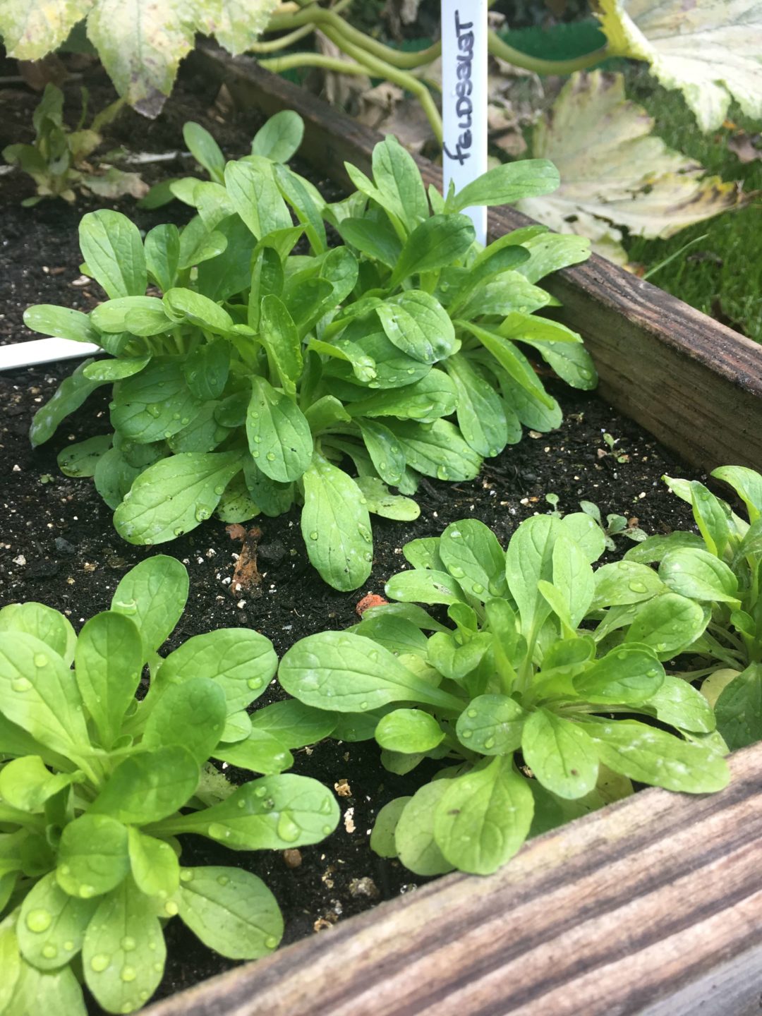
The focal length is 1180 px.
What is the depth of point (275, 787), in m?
0.289
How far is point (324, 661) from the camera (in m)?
0.311
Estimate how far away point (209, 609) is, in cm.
36.9
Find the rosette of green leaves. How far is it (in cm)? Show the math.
Position in the image: (309, 346)
Opposite edges: (37, 415), (585, 256)
Span in pixels = √((585 - 37)² + (415 - 256)²) = 571 px
True span ≈ 18.9 cm
Depth = focal length × true span / span in pixels = 1180 × 18.9 / 571 = 39.1 cm
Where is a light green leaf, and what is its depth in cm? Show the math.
Position in the image: (353, 674)
Opposite edges: (281, 662), (461, 703)
Span in pixels = √((461 - 281)² + (703 - 662)²) = 185 px
True span ≈ 4.9 cm
Depth = focal length × true span / span in pixels = 1180 × 4.9 / 185 = 31.3 cm
